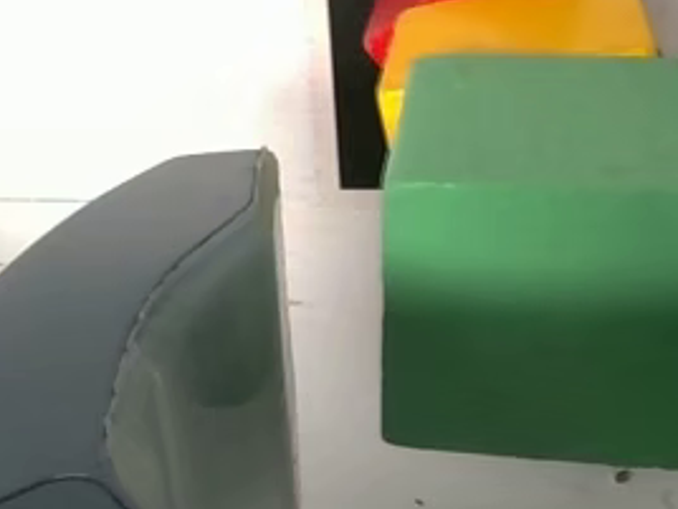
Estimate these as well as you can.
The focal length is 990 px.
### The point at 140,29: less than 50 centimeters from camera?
yes

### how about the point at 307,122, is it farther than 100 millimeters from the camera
yes

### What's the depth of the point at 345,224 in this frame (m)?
It's 0.254 meters away.

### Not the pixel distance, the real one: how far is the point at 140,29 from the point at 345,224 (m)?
approx 0.070 meters

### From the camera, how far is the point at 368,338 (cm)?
Roughly 27.2 centimeters.

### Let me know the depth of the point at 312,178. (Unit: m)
0.249 meters from the camera.

